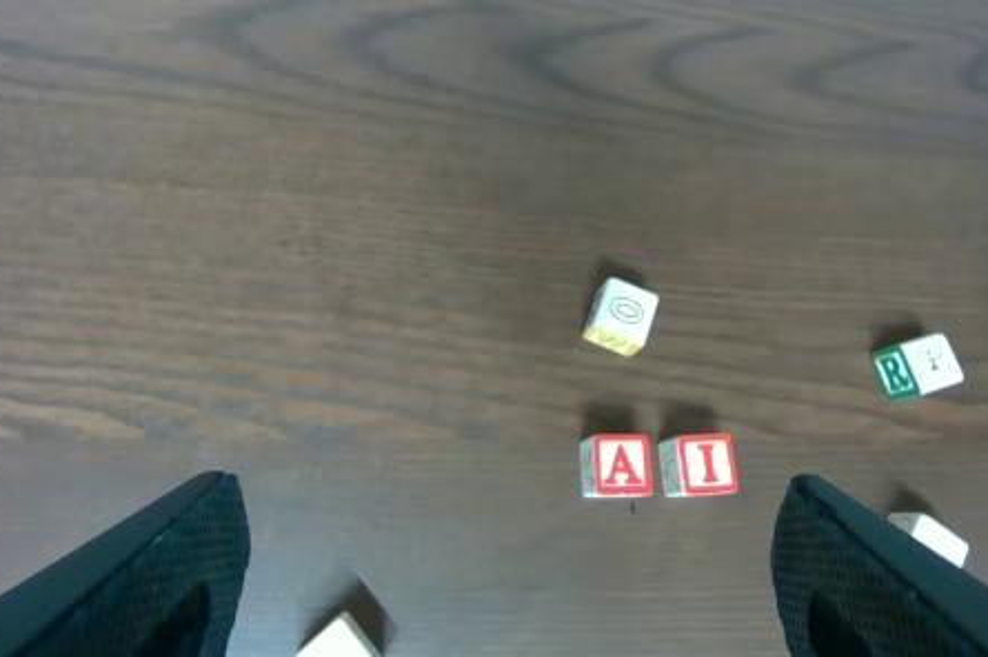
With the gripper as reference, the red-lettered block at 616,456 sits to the right.
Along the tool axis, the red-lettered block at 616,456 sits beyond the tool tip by 8.4 in.
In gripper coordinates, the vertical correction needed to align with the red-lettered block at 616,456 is 7.1 in down.
